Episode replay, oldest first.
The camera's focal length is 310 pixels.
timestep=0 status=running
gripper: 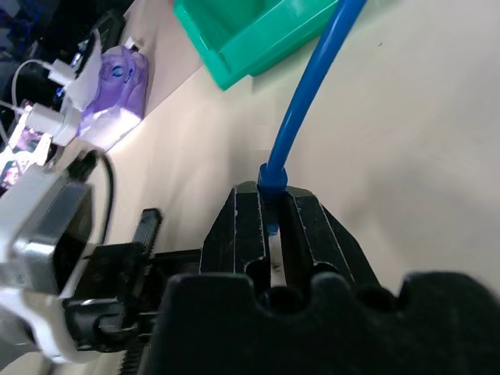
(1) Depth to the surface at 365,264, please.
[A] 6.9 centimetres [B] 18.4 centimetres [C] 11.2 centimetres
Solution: [A] 6.9 centimetres
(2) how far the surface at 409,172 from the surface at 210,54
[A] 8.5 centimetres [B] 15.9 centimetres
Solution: [B] 15.9 centimetres
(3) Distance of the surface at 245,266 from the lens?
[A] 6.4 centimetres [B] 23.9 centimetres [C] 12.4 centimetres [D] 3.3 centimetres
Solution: [A] 6.4 centimetres
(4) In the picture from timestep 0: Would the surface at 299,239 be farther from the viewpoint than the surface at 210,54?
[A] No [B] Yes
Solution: [A] No
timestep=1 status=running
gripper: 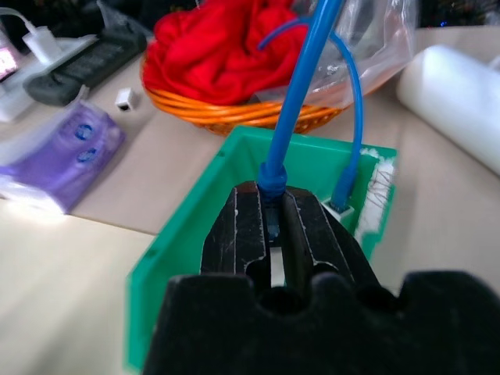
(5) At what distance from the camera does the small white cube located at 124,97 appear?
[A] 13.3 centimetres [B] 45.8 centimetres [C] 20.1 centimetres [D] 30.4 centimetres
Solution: [B] 45.8 centimetres
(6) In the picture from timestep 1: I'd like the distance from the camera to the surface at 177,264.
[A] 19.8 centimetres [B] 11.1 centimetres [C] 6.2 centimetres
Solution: [A] 19.8 centimetres
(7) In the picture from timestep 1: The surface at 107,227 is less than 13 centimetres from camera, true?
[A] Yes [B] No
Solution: [B] No
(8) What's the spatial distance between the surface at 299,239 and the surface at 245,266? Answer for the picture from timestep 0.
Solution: 1.7 centimetres.
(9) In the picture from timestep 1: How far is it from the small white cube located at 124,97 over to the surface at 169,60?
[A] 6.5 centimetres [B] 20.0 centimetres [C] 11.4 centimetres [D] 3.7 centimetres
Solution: [B] 20.0 centimetres
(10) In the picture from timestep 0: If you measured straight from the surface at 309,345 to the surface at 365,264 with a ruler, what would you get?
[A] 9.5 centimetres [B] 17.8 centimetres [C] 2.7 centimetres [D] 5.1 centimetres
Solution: [C] 2.7 centimetres
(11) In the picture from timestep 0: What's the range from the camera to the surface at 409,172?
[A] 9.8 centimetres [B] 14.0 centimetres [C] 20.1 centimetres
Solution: [B] 14.0 centimetres
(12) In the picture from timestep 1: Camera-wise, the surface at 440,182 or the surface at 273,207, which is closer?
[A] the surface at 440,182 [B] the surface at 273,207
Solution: [B] the surface at 273,207
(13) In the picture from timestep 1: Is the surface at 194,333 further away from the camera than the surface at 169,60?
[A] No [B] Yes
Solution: [A] No
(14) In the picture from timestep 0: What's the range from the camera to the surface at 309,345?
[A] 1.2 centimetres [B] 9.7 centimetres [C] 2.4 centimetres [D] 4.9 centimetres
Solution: [D] 4.9 centimetres
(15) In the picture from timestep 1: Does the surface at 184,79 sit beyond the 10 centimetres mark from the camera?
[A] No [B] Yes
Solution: [B] Yes
